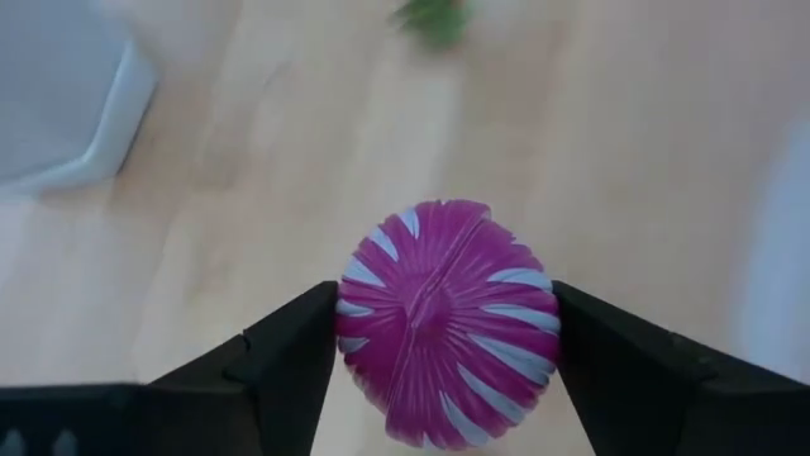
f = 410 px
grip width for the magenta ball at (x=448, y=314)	1.9 inches
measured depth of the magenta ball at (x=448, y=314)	3.4 inches
